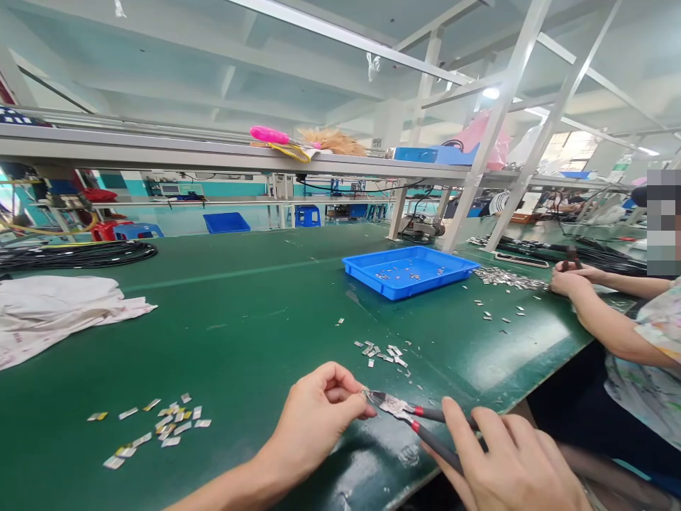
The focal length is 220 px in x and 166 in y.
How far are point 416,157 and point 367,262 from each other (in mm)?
448

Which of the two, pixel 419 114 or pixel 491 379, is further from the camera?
pixel 419 114

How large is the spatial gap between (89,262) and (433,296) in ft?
3.632

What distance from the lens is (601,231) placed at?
1.906m

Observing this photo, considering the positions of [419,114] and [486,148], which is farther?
[419,114]

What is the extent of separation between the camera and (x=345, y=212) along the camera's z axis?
514.8cm

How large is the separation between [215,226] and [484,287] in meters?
3.088

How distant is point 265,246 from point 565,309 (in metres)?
0.989

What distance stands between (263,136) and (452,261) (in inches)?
29.66

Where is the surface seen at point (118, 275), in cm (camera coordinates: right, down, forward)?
(-64.7, 7.9, 62.7)

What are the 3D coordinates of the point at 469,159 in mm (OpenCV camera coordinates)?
(422, -419, 726)

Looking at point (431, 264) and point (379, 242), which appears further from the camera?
point (379, 242)

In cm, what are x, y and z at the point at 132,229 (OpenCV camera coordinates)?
(-212.8, -35.1, 219.6)

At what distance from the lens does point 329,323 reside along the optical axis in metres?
0.464

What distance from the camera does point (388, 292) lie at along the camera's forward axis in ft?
1.821

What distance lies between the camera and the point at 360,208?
16.715 ft

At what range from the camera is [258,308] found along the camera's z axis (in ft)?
1.659

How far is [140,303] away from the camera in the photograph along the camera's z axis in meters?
0.489

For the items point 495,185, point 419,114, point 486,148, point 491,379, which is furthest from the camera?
point 495,185

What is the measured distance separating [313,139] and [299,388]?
599mm

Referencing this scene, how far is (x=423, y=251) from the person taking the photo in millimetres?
871

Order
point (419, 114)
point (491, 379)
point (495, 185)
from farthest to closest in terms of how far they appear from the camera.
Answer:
1. point (495, 185)
2. point (419, 114)
3. point (491, 379)

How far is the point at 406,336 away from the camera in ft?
1.426
